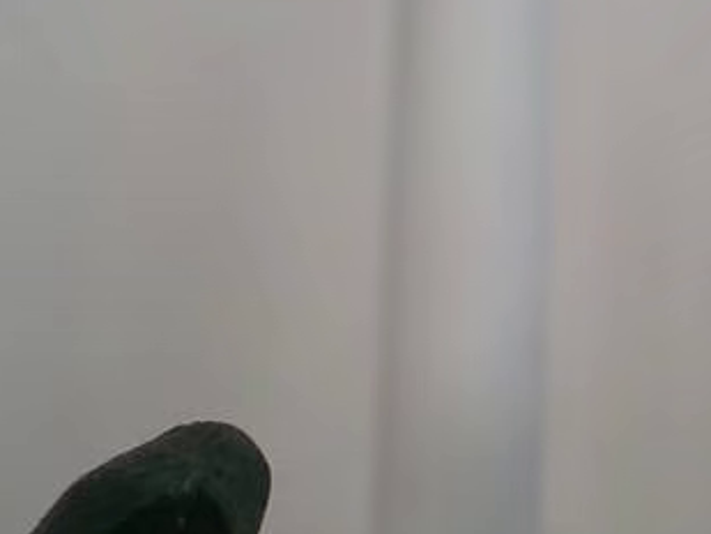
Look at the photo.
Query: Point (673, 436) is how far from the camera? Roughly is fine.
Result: 15 inches
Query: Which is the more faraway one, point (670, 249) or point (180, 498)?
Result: Point (670, 249)
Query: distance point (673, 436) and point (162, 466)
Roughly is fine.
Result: 14 inches
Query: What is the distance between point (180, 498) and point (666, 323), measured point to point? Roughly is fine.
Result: 14 inches
